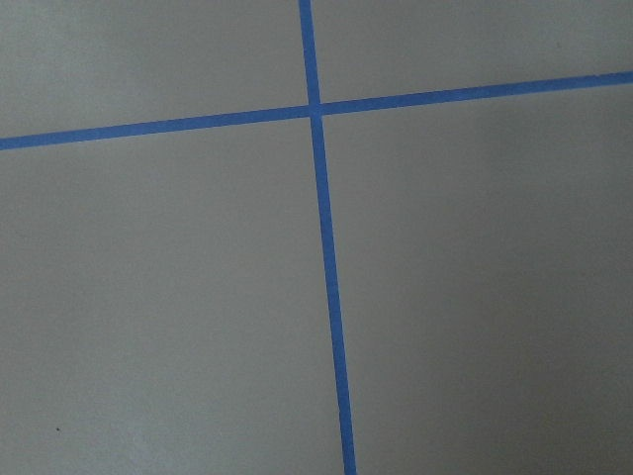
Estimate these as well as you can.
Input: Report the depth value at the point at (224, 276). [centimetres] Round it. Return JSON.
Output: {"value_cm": 39}
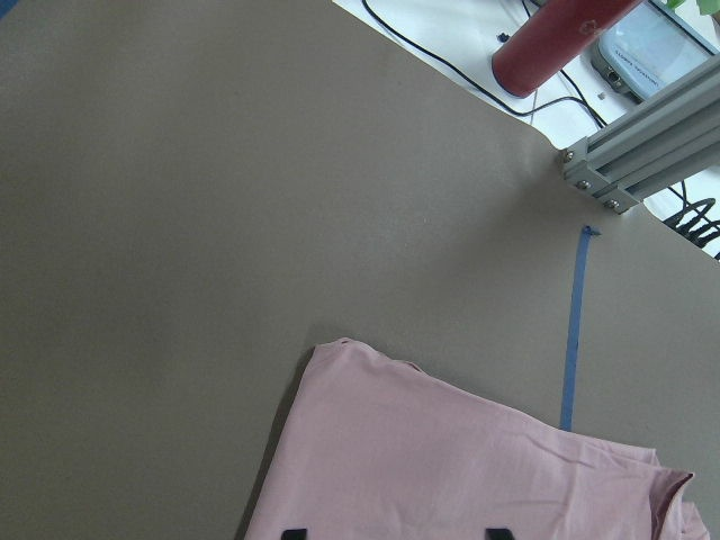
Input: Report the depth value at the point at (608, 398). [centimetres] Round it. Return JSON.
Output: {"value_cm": 37}
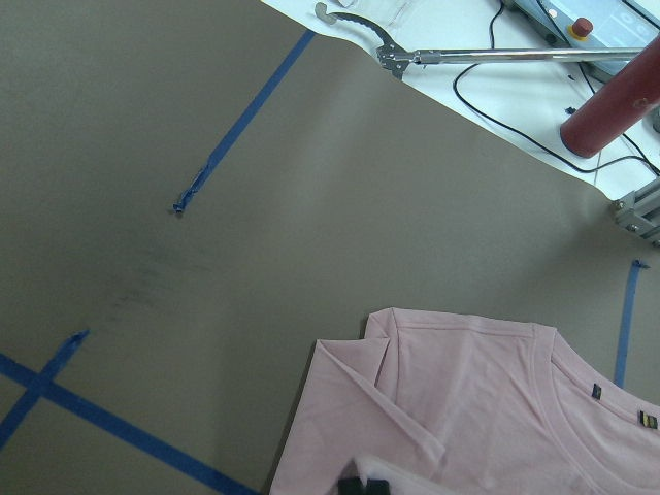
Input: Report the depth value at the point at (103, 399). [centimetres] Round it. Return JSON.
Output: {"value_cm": 31}
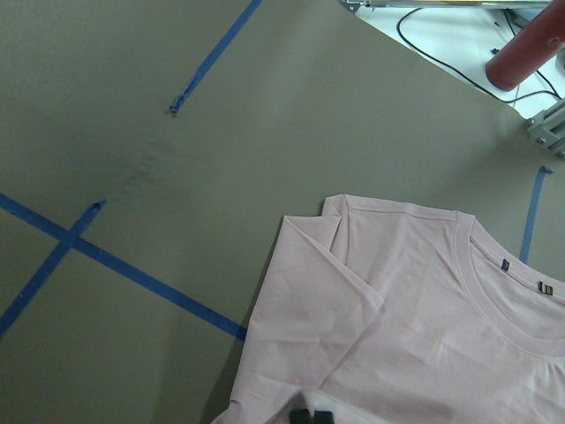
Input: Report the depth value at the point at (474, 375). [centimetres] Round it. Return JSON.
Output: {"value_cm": 38}
